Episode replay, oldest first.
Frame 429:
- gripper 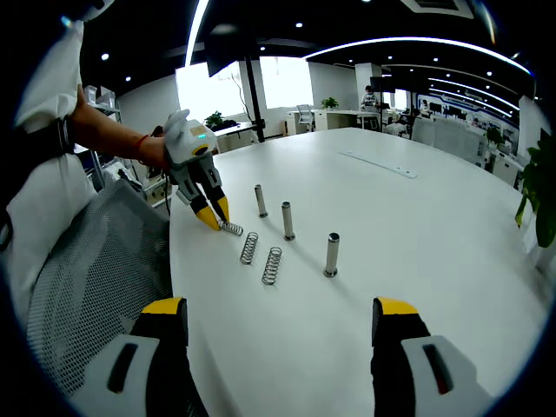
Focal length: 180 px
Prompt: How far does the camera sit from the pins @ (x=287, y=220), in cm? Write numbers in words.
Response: twenty-five centimetres

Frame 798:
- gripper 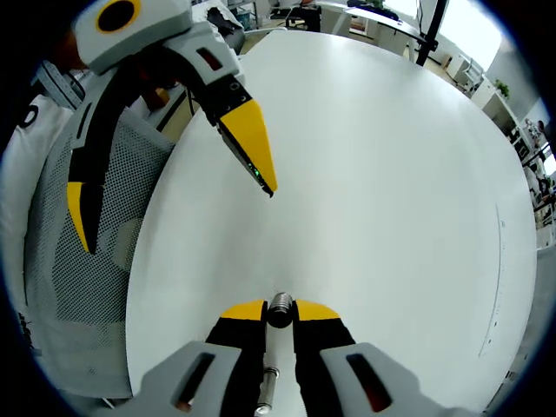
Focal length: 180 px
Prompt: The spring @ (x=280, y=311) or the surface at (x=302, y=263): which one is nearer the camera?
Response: the spring @ (x=280, y=311)

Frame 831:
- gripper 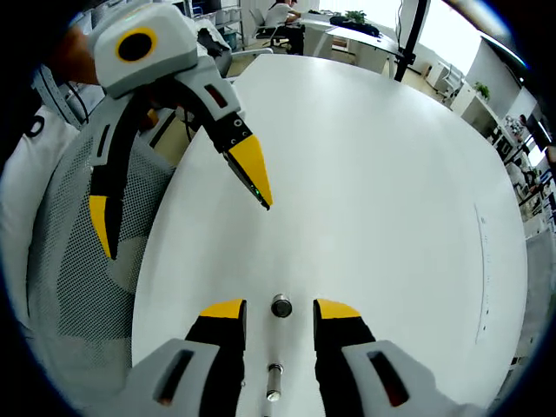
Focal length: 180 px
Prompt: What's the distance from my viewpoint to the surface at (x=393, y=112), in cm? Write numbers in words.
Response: thirty-one centimetres

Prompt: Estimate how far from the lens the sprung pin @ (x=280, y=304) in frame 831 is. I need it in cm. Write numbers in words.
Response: twelve centimetres

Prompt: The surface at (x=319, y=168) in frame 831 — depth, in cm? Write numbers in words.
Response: twenty-three centimetres

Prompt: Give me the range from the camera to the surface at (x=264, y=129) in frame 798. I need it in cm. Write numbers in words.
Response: eight centimetres

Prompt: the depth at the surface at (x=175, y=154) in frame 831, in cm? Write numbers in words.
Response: one hundred fifteen centimetres

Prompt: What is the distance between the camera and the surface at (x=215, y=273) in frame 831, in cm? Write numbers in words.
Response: eighteen centimetres

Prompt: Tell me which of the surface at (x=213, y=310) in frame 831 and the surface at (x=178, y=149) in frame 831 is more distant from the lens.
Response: the surface at (x=178, y=149) in frame 831

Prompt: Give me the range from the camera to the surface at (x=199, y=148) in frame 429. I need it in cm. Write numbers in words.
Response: twenty-three centimetres

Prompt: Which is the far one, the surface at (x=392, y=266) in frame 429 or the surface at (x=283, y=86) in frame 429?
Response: the surface at (x=283, y=86) in frame 429

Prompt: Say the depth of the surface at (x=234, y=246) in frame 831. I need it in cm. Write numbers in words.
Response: nineteen centimetres

